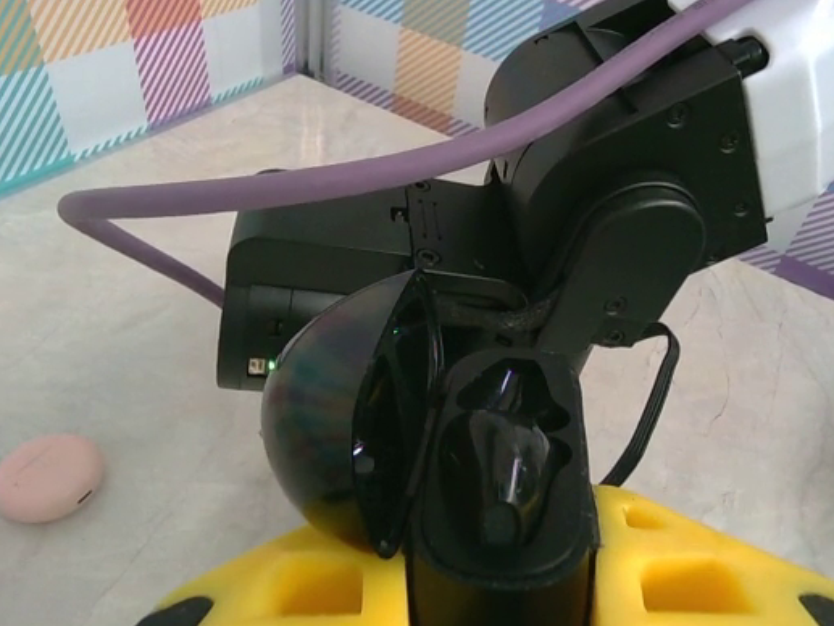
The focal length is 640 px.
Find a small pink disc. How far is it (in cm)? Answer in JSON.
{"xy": [50, 473], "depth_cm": 33.5}
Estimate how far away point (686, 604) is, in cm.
6.9
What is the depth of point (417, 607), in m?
0.07
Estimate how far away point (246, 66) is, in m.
0.75
